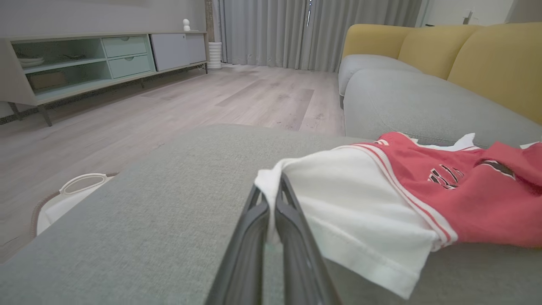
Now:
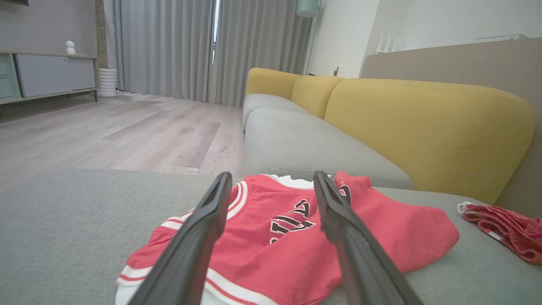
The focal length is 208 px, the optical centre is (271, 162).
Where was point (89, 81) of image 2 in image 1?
[201, 55]
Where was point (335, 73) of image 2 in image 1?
[466, 20]
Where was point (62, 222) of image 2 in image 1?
[226, 162]
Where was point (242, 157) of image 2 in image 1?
[339, 125]
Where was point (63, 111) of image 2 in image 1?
[184, 82]
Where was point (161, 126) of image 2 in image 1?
[260, 94]
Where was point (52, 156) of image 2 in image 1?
[181, 119]
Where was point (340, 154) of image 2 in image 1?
[485, 121]
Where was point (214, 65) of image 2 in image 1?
[308, 28]
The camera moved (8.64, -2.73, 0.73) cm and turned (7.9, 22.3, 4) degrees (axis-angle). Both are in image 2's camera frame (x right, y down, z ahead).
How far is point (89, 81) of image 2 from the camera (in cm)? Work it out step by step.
In image 1: (201, 55)
Lens distortion: too large to triangulate
Depth by eye: about 212.9 cm
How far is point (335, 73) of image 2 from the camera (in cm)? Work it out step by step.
In image 1: (466, 20)
Lens distortion: too large to triangulate
Depth by eye: about 223.7 cm
